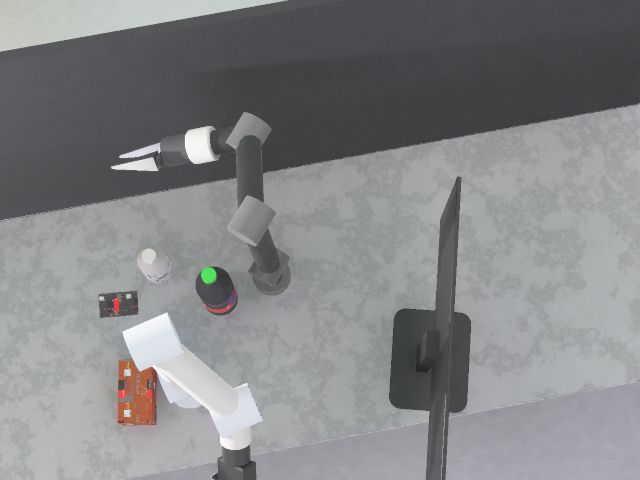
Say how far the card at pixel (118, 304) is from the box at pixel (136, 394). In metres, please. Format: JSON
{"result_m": 0.23}
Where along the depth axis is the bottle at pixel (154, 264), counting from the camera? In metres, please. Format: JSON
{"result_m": 2.72}
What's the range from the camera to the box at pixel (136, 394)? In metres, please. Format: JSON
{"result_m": 2.72}
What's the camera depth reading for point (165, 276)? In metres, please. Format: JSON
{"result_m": 2.81}
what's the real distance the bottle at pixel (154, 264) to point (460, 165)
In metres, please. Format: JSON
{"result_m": 0.73}
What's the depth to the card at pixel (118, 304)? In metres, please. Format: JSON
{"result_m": 2.84}
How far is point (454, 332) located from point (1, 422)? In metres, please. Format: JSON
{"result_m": 1.01}
